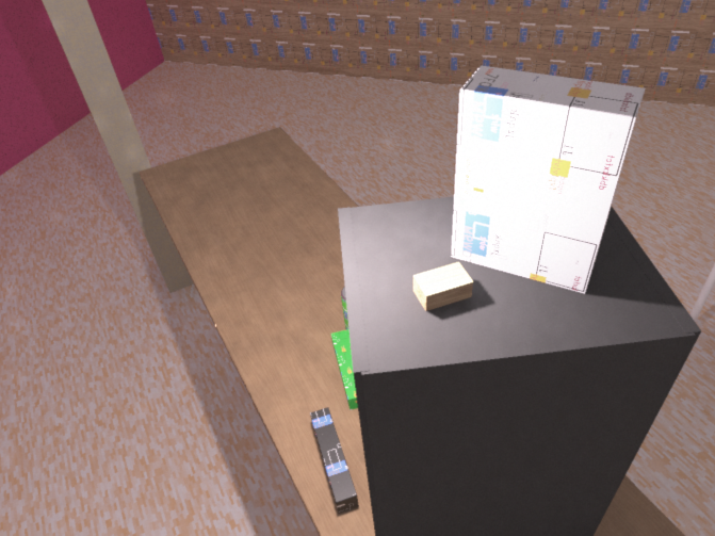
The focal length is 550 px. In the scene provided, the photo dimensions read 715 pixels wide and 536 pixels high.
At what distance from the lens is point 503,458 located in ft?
2.286

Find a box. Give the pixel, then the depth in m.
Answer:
(334, 460), 1.017 m

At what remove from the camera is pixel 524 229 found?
0.593 m

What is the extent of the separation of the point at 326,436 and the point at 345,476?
0.300ft

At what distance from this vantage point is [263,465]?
73.17 inches

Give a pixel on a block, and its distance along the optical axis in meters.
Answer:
(442, 286), 0.602 meters

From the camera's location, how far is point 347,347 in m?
1.218

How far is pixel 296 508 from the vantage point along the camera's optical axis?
1.740m

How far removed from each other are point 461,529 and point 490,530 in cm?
5.0

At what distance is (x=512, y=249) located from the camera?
61.9 cm

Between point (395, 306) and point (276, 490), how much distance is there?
138.8cm

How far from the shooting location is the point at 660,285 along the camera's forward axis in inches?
24.02

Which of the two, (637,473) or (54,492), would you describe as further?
(54,492)

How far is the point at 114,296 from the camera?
252.8 cm

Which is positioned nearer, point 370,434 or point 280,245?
point 370,434

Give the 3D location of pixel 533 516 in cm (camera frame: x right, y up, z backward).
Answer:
(26.7, -37.7, -82.6)

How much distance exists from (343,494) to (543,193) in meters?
0.666

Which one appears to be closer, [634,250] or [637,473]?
[634,250]

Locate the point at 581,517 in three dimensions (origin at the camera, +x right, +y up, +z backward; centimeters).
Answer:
(34.8, -38.8, -84.5)
